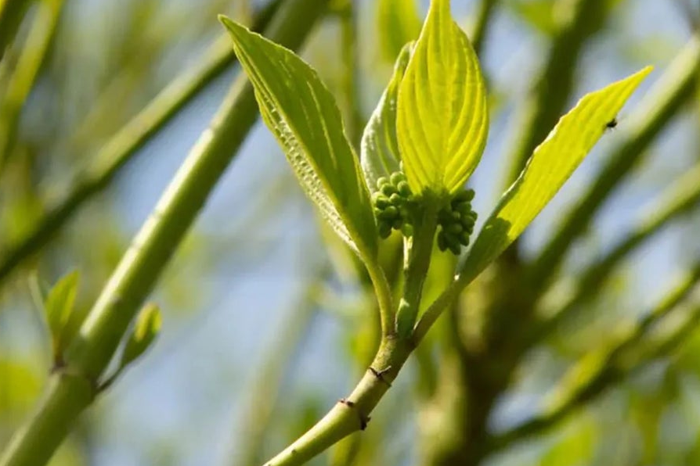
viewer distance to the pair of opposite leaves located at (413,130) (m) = 0.26
